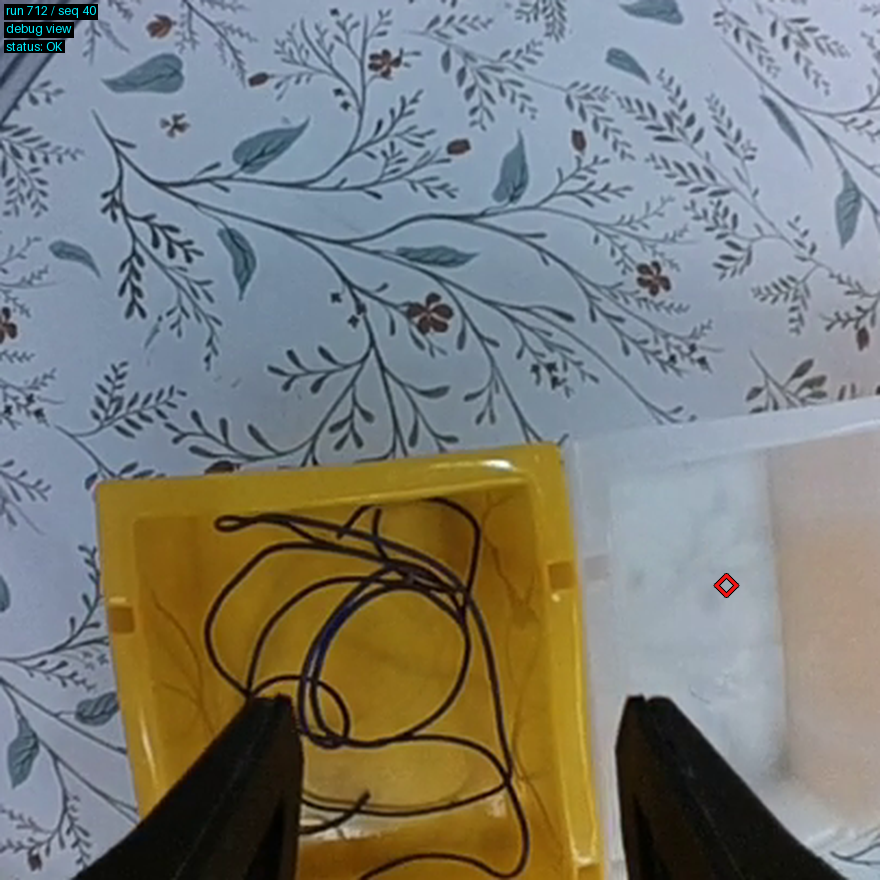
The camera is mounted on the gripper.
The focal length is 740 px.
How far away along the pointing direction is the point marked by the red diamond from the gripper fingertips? Still 141 millimetres.
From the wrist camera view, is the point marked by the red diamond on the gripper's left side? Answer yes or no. no
